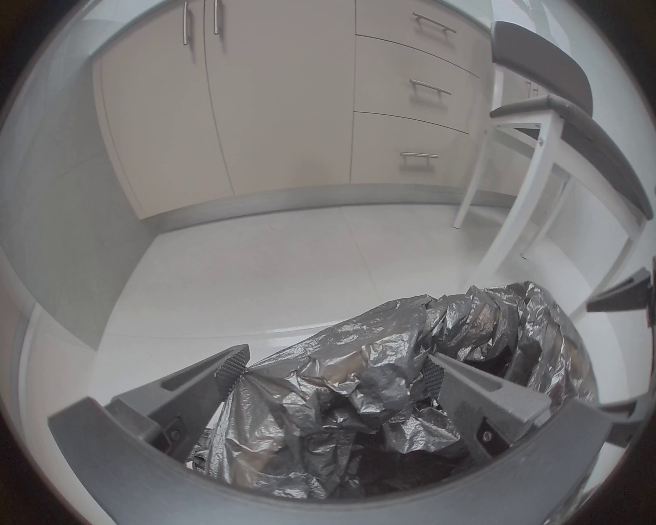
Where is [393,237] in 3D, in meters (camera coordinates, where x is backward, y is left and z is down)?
(-0.532, -0.205, -0.082)

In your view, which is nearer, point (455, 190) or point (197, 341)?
point (197, 341)

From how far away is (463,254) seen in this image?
18.91 inches

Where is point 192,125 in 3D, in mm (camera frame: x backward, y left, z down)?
(-324, 364, -371)

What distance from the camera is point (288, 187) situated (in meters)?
0.525

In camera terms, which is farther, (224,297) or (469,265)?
(469,265)

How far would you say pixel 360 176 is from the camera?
0.538 meters

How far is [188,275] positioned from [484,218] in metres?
1.191

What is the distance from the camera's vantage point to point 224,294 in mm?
379

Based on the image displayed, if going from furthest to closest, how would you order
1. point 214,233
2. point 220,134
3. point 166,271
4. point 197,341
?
point 214,233 → point 166,271 → point 220,134 → point 197,341

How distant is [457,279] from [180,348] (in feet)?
2.238

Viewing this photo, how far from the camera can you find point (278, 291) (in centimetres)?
39.0

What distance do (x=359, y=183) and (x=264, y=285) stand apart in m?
0.482

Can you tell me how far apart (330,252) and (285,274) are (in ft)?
0.450

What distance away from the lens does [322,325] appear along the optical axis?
0.340 metres

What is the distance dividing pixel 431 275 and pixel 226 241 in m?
0.606

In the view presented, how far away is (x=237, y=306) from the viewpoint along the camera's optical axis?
0.358 meters

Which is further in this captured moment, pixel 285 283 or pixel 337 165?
pixel 337 165

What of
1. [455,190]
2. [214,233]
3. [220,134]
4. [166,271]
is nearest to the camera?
[220,134]

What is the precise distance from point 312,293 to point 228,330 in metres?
0.193

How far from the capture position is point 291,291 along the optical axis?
390 mm

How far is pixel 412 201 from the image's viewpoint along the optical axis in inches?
27.61

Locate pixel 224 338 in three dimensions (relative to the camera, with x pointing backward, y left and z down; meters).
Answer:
(-0.306, 0.206, 0.149)
